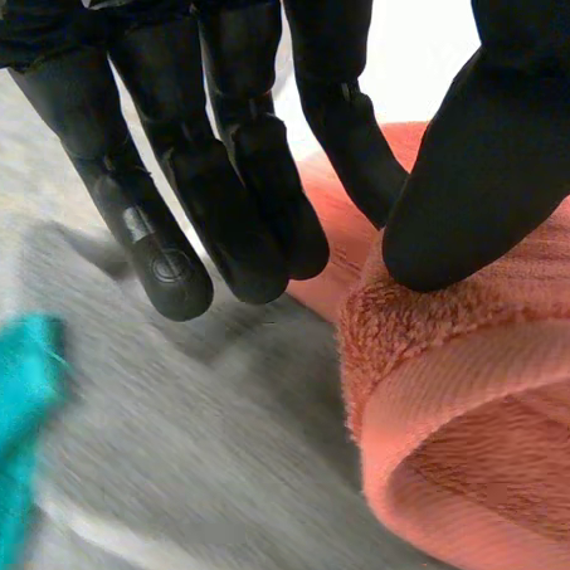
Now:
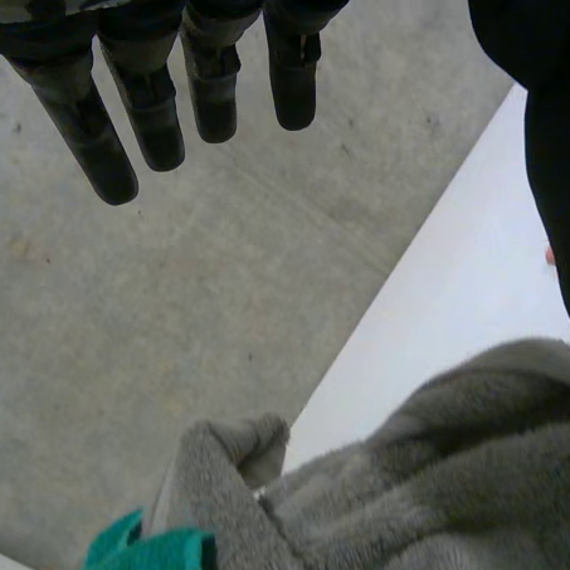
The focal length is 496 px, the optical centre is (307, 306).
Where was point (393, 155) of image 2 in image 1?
out of view
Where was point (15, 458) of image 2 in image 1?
out of view
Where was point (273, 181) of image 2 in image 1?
out of view
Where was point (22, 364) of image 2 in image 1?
out of view
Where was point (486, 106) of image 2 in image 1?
out of view
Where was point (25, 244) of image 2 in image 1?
out of view
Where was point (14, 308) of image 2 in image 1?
out of view
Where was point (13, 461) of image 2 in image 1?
out of view
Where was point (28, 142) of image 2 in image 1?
out of view
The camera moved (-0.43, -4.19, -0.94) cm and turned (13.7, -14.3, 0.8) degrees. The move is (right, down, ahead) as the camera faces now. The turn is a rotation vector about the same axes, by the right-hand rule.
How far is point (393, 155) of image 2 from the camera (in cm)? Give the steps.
Match in image 1: out of view, so can't triangulate
Depth: about 69.7 cm
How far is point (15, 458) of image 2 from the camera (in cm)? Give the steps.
Match in image 1: out of view, so can't triangulate
Depth: about 59.6 cm
